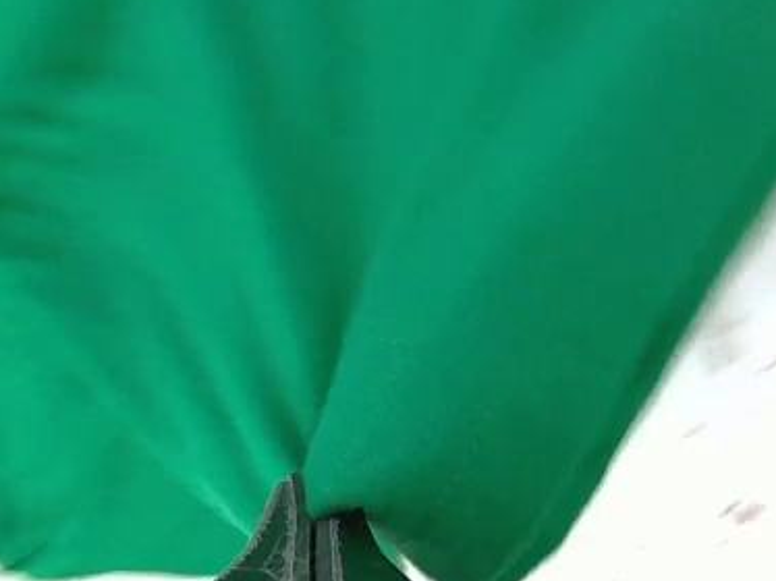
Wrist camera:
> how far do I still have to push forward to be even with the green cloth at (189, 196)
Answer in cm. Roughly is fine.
13 cm.
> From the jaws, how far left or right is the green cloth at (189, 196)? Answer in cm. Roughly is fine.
Left 4 cm.
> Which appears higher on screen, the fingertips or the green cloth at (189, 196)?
The green cloth at (189, 196).
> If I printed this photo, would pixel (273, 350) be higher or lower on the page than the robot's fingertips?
Higher.
